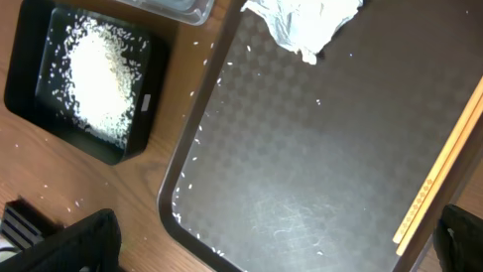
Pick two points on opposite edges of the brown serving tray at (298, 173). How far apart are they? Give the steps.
Actual span: about 30.7 cm
Edges: (208, 68), (472, 169)
Apparent span = sqrt((472 - 208)^2 + (169 - 68)^2) = 283 px
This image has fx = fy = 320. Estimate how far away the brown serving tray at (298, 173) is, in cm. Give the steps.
Depth = focal length * actual span / apparent span = 320 * 30.7 / 283 = 34.7 cm
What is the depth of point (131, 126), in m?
0.412
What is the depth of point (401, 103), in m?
0.321
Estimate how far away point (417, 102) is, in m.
0.316
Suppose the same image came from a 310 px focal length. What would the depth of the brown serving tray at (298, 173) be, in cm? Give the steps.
Depth = focal length * actual span / apparent span = 310 * 30.7 / 283 = 33.6 cm
